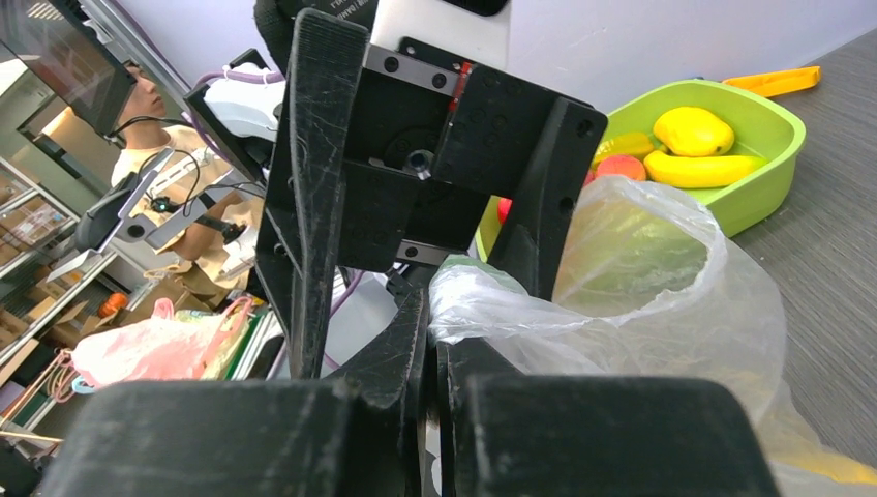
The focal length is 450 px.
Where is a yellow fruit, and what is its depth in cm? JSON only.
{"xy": [692, 132], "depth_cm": 56.0}
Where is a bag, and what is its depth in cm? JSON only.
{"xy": [162, 347], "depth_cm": 118.1}
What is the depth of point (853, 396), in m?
0.32
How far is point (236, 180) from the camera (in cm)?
77.7
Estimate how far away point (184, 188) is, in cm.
78.2
